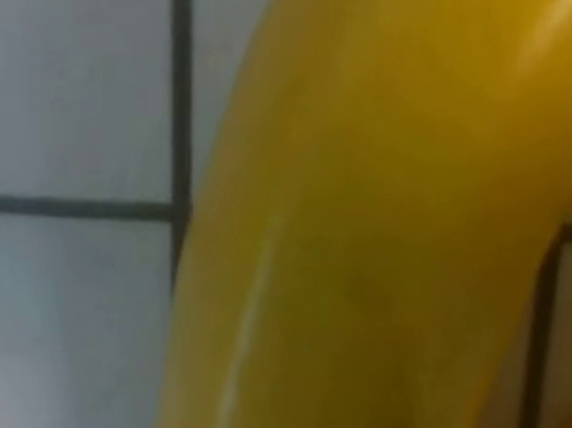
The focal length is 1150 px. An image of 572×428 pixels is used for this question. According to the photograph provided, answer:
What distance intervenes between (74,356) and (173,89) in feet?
0.137

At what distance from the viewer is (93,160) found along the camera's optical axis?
0.157m

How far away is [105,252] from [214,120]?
0.025 m

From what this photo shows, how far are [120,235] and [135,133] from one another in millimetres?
15

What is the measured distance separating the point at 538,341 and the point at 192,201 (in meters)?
0.052

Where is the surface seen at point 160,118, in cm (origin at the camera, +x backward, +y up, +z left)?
(-15.5, 1.3, 1.7)

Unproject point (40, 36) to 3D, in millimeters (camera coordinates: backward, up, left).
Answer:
(-153, 23, 32)

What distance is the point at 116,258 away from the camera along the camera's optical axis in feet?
0.528

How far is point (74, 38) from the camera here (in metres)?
0.153

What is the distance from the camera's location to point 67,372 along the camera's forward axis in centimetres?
16.6

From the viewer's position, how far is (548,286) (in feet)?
0.519

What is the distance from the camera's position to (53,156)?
15.7cm

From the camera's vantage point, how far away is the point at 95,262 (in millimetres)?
161

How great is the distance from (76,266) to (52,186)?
1.2 centimetres

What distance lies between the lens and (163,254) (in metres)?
0.161

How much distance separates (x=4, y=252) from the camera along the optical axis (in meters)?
0.162

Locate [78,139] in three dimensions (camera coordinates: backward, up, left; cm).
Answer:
(-15.7, 1.0, 2.8)
